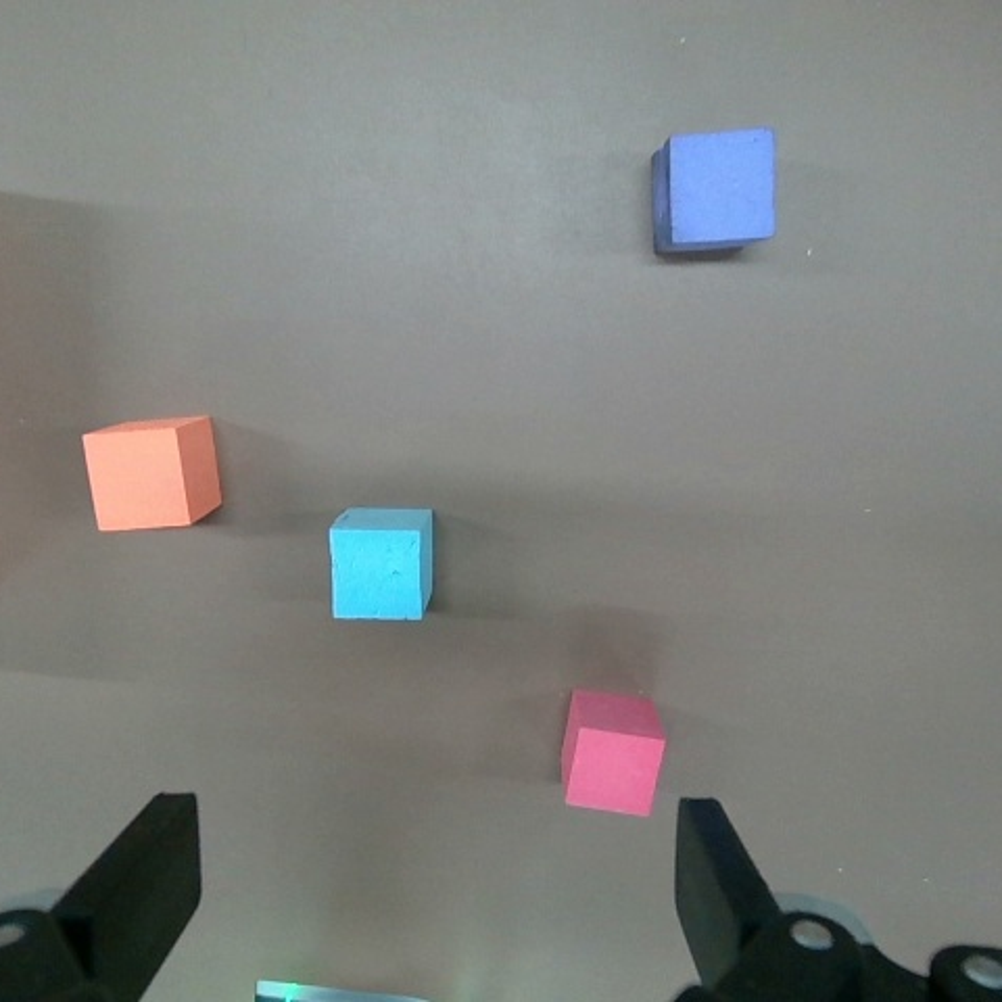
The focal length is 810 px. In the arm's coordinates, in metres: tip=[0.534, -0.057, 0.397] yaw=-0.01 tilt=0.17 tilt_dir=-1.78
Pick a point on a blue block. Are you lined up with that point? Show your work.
Blue block: pixel (710, 176)
Going straight down, the gripper lands at: (496, 453)
Error right in the image ≈ 0.125 m
Error up in the image ≈ 0.168 m
Image right, in the arm's axes = (cos(yaw), sin(yaw)) = (cos(-0.01), sin(-0.01)) = (1.000, -0.010)
Image up, in the arm's axes = (-sin(yaw), cos(yaw)) = (0.010, 1.000)
Move = error right × image right + error up × image up = 0.125 × (1.000, -0.010) + 0.168 × (0.010, 1.000) = (0.127, 0.167) m
Goal = tip + move = (0.534, -0.057) + (0.127, 0.167) = (0.661, 0.110) m
Length of the move = √(0.127² + 0.167²) = 0.210 m
Lined up (within 0.02 m)? 0.210 ≥ 0.02, so no
